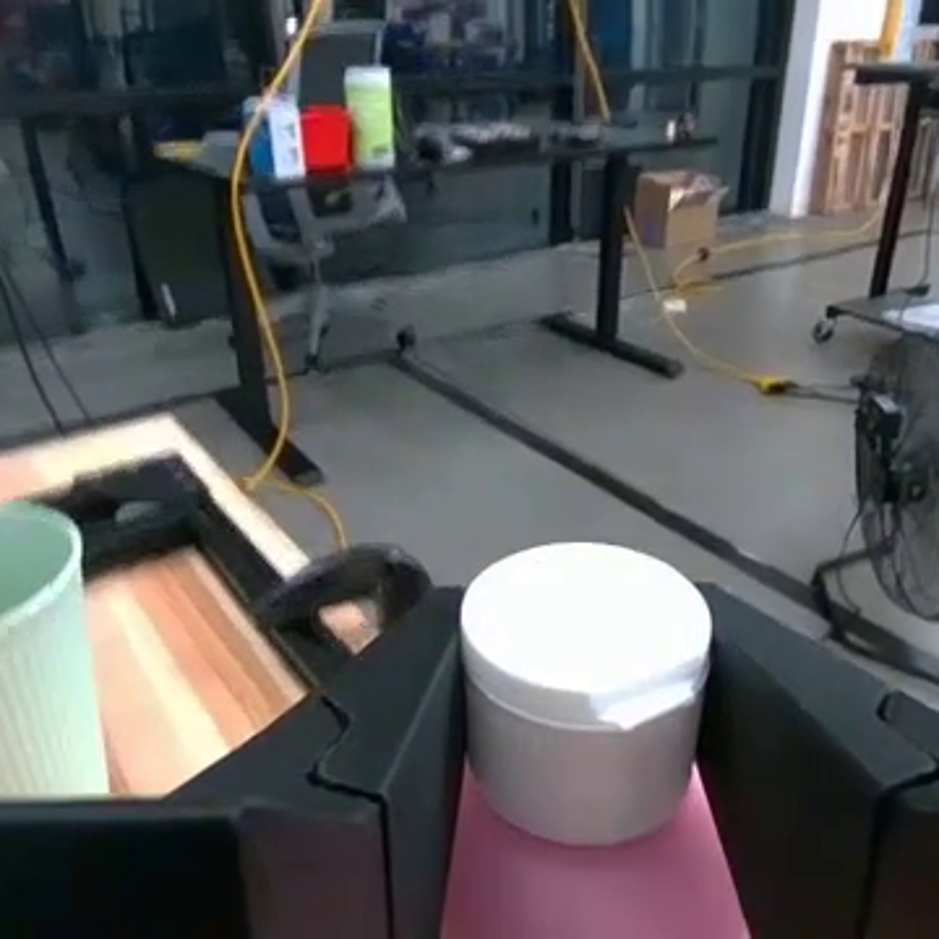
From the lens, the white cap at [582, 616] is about 91 millimeters away.
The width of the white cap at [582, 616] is 26 millimeters.
